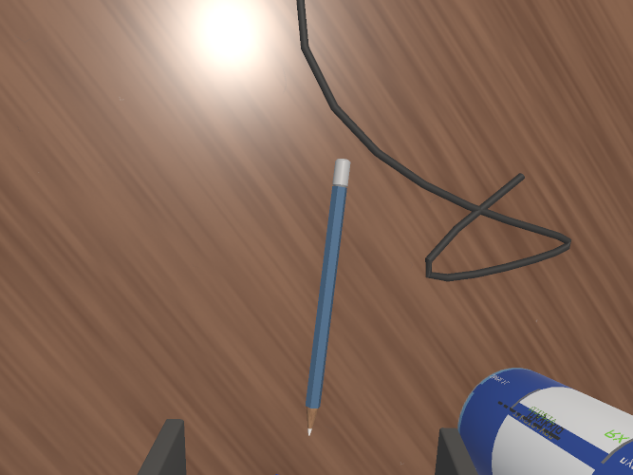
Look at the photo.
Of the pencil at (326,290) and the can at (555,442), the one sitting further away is the pencil.
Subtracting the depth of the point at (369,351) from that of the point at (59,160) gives -34 mm.
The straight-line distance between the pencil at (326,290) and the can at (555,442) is 115 mm.
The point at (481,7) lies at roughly 250 mm from the camera.
